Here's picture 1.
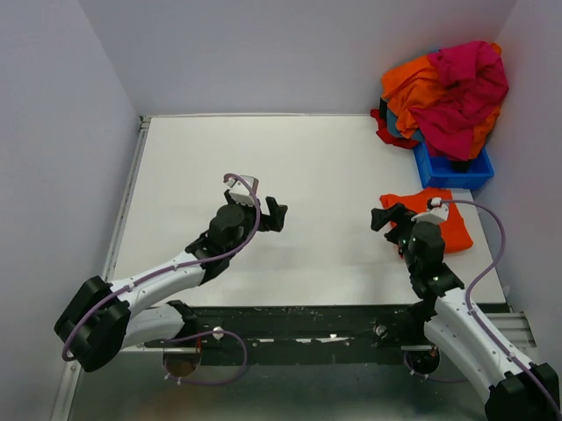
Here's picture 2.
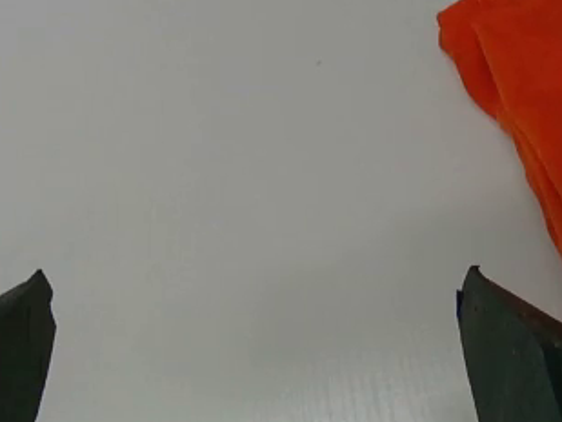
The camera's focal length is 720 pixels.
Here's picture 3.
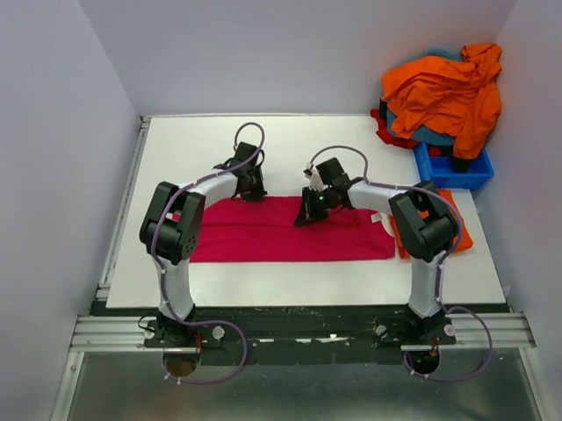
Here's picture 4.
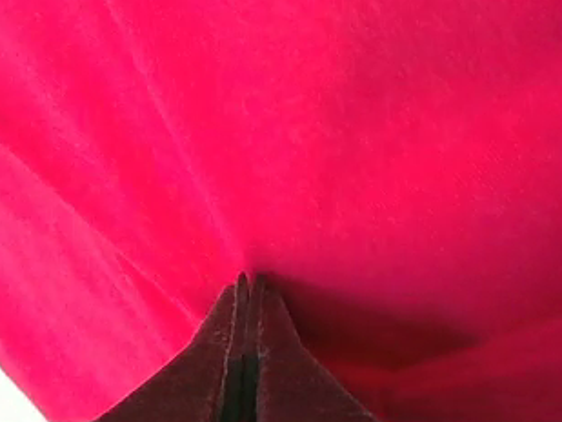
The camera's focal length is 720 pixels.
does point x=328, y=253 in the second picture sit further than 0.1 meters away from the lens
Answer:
yes
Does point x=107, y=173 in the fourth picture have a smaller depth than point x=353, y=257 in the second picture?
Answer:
yes
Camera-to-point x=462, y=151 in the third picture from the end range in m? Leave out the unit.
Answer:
0.265
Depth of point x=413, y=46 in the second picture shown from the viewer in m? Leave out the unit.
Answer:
0.291
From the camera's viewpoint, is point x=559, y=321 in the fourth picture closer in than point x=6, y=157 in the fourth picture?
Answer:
yes
